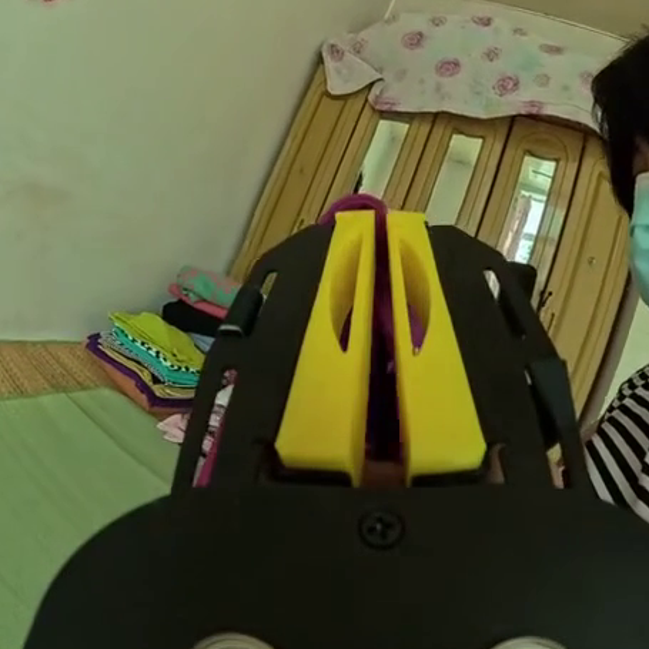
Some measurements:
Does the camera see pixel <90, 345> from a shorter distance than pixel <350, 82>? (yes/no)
Yes
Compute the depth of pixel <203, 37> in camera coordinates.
4.5 feet
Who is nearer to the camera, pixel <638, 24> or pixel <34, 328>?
Pixel <34, 328>
